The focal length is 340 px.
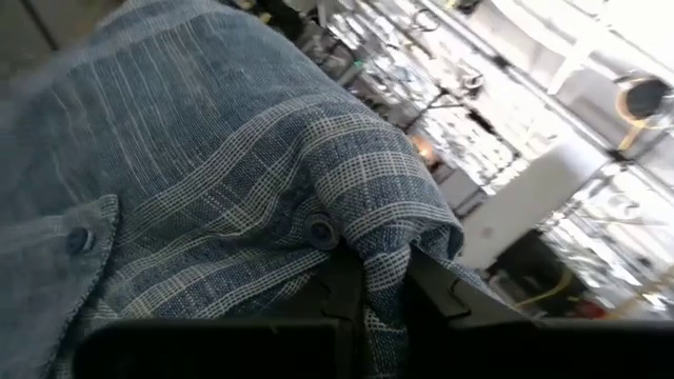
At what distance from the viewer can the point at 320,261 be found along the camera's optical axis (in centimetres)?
9.9

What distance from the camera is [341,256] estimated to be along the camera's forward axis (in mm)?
87

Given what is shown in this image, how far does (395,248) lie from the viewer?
0.085 metres

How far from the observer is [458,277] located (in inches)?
2.88

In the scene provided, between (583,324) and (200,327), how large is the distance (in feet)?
0.126

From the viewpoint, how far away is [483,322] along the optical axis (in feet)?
0.179

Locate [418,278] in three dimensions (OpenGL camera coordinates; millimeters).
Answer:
(17, -19, -73)

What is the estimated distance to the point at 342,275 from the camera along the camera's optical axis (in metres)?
0.075

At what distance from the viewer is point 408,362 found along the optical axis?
0.254 feet

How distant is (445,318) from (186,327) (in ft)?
0.134

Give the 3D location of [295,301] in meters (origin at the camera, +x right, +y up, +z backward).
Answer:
(-0.008, -0.021, -0.064)

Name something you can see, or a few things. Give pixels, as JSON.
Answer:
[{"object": "button", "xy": [320, 231]}]

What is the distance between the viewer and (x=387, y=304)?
8.1cm
